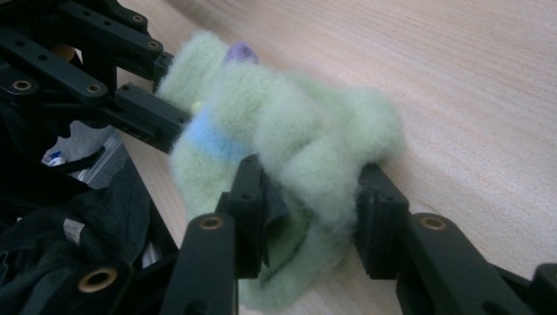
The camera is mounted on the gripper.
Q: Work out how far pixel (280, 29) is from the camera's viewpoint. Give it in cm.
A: about 17.0 cm
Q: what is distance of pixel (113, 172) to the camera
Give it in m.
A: about 1.187 m
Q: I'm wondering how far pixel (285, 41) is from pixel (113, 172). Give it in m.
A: about 1.241 m
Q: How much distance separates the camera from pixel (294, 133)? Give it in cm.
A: about 8.4 cm
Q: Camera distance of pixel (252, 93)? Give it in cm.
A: about 9.3 cm
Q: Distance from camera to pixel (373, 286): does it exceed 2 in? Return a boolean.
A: true
